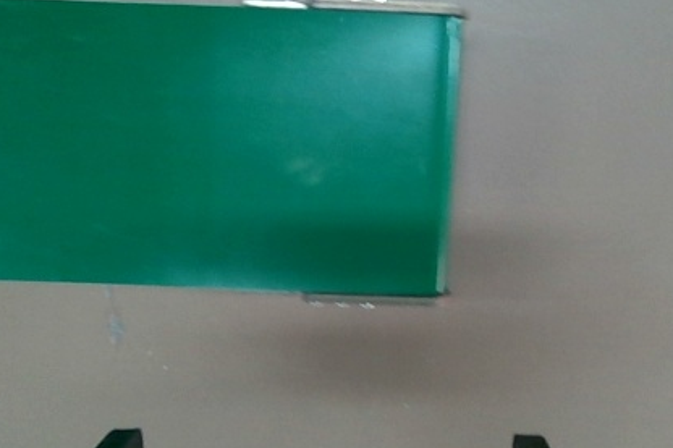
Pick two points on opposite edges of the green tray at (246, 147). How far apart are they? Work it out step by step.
Actual size: about 14.4 cm
Edge pixels: (146, 282), (157, 4)
Size in the image = sqrt((157 - 146)^2 + (282 - 4)^2) = 278 px
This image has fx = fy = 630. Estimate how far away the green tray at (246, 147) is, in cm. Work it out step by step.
Depth = focal length * actual size / size in the image = 630 * 14.4 / 278 = 32.6 cm
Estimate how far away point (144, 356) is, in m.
0.43
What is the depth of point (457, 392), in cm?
43.3
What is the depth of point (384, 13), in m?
0.32
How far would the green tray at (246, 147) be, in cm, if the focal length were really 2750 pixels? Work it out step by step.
Depth = focal length * actual size / size in the image = 2750 * 14.4 / 278 = 142.4 cm
